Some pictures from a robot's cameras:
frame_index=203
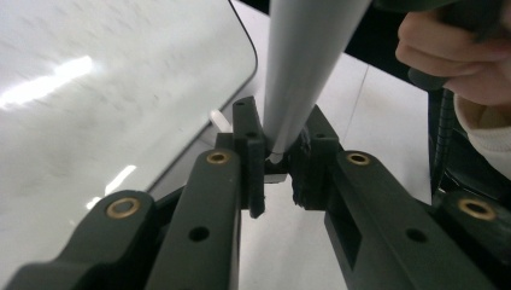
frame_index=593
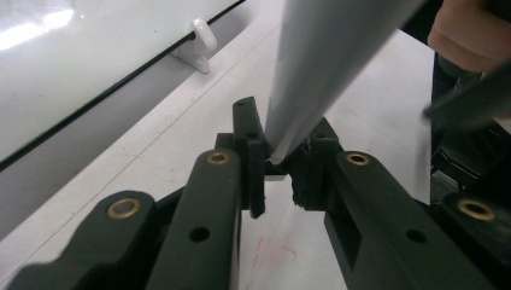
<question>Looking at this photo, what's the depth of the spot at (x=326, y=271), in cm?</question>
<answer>15.5cm</answer>
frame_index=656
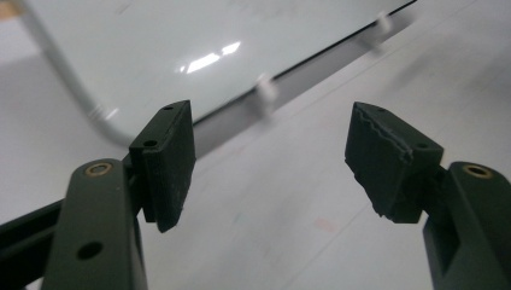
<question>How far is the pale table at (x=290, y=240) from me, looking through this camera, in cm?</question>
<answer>16.5cm</answer>
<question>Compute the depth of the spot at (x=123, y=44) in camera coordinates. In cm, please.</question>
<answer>16.1cm</answer>
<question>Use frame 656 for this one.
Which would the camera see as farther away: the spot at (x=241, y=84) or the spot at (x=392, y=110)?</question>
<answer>the spot at (x=392, y=110)</answer>
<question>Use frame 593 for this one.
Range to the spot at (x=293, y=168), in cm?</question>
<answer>9.8cm</answer>
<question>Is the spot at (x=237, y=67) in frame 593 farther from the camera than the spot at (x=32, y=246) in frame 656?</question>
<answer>yes</answer>
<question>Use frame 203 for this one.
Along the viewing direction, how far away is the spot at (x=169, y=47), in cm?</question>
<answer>20.2cm</answer>
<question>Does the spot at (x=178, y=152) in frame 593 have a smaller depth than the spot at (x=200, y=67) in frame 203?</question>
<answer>yes</answer>
